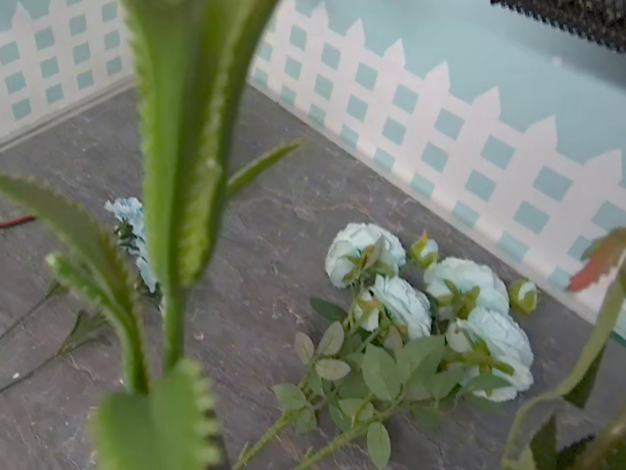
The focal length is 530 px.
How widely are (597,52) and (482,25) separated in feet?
0.350

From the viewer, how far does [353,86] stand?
772 millimetres

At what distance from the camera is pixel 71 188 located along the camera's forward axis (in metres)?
0.655

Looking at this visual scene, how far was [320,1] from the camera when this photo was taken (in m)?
0.736

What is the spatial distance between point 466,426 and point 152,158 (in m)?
0.561

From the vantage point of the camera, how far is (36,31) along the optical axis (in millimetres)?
692

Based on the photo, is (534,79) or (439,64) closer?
(534,79)

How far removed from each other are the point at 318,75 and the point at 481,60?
0.233 metres

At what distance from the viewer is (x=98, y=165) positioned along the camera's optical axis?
688mm

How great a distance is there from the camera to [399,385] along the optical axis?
519 mm

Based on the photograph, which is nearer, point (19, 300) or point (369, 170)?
point (19, 300)

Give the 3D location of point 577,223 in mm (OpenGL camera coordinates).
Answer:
(269, 19, -679)

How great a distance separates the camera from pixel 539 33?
600mm

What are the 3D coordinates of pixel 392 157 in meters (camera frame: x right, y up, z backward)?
(0.102, 0.104, -0.792)

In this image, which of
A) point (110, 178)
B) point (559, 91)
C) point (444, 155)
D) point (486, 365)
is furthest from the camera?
point (444, 155)

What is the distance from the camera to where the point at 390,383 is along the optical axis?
517 millimetres

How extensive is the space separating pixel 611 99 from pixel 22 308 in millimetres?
624

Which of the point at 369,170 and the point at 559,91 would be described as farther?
the point at 369,170

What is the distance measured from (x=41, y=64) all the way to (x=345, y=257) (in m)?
0.529

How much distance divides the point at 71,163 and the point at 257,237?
27.8 centimetres

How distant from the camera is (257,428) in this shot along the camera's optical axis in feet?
1.745

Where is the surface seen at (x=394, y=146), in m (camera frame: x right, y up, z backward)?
(0.103, 0.116, -0.779)

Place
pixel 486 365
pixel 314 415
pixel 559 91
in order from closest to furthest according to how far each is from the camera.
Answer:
pixel 314 415 < pixel 486 365 < pixel 559 91
